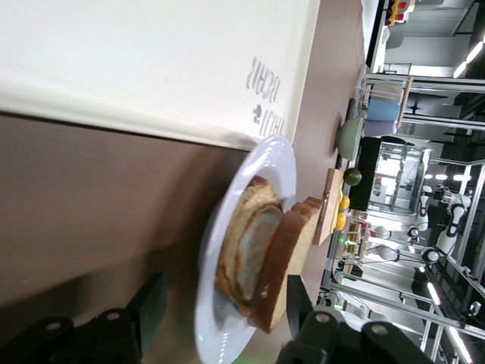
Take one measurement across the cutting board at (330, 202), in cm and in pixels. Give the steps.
Real span ≈ 23.3 cm
Edges: (322, 242), (338, 170)
Span in pixels = sqrt((338 - 322)^2 + (242 - 170)^2) = 74 px
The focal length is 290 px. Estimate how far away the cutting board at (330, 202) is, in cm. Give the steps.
Depth = focal length * real span / span in pixels = 290 * 23.3 / 74 = 91.3 cm
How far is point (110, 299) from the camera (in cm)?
16.1
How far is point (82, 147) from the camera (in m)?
0.13
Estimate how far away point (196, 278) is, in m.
0.25
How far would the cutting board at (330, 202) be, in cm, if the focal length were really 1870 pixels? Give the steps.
Depth = focal length * real span / span in pixels = 1870 * 23.3 / 74 = 588.8 cm
